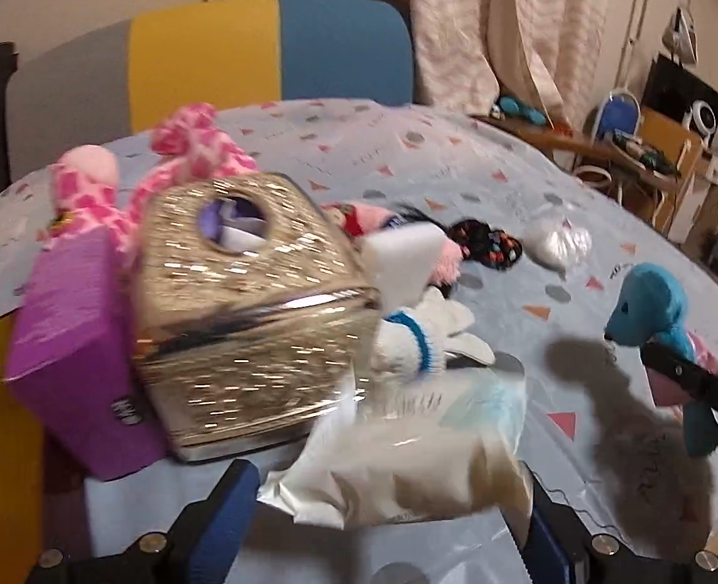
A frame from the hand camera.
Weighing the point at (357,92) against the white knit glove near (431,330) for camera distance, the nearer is the white knit glove near (431,330).
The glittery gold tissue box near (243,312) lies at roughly 15.7 centimetres from the camera.
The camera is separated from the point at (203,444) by 18.5 centimetres.
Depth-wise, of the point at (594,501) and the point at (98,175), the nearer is the point at (594,501).
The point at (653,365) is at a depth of 21.3 centimetres.
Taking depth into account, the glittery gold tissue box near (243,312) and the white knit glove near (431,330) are 13.0 centimetres apart.
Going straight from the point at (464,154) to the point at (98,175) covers 53.2 centimetres.
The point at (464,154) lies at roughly 60.6 centimetres from the camera.
